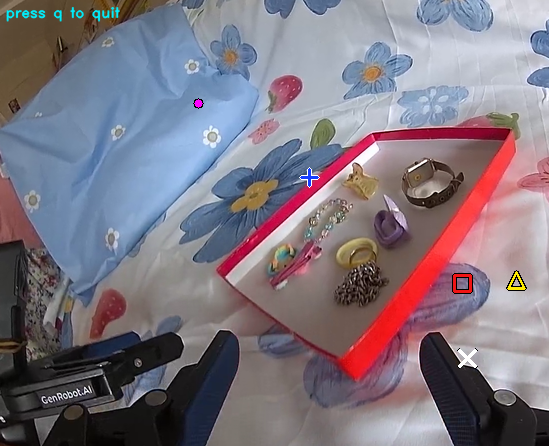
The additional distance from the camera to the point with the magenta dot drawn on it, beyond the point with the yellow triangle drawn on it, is 57.2 cm.
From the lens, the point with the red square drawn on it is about 17.8 cm away.
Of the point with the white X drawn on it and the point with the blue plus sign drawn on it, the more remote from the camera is the point with the blue plus sign drawn on it.
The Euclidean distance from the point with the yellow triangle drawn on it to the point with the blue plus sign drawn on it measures 31.6 cm.
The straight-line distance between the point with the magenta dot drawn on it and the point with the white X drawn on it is 76.2 cm.
